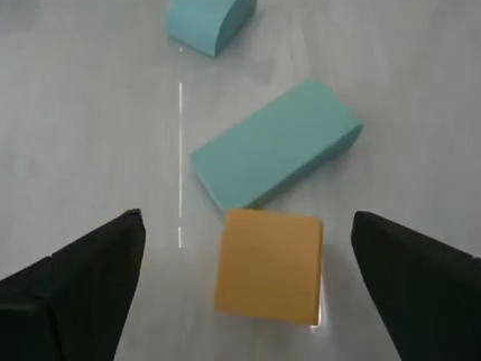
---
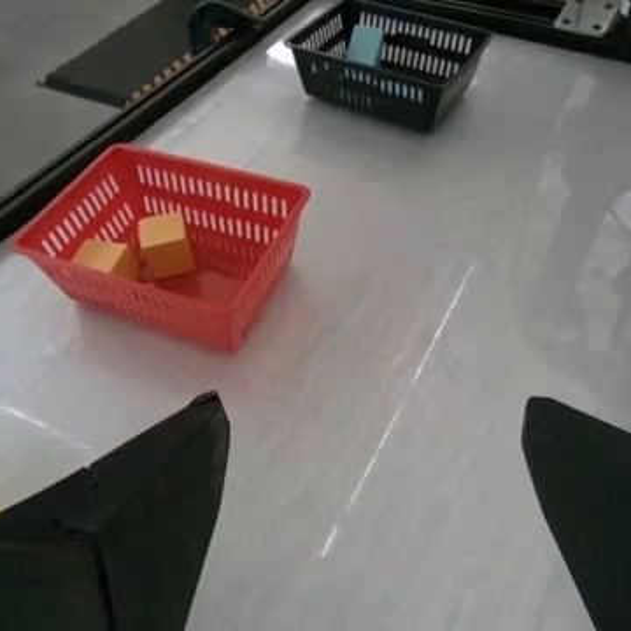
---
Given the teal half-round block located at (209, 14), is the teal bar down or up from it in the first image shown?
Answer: down
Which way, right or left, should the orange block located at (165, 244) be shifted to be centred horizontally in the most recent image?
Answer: right
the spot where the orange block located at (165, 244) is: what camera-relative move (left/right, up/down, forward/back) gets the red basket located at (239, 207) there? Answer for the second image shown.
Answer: 46 millimetres to the left, 26 millimetres down and 11 millimetres back
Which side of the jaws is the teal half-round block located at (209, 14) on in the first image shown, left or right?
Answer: left
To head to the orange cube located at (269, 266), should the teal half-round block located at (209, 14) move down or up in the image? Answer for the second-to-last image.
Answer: down
